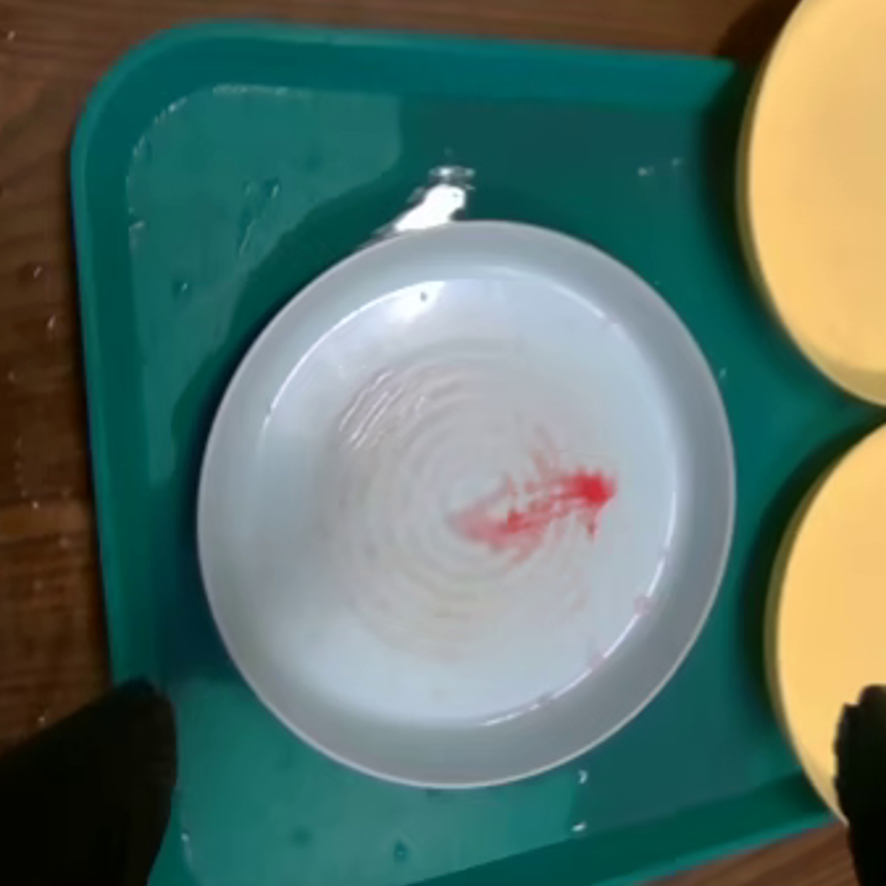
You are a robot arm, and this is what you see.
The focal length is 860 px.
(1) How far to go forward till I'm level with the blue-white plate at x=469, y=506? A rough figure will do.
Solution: ~7 inches.
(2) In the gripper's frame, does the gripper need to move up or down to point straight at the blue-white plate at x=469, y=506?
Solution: Down.
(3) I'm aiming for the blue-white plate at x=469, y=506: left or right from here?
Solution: Left.
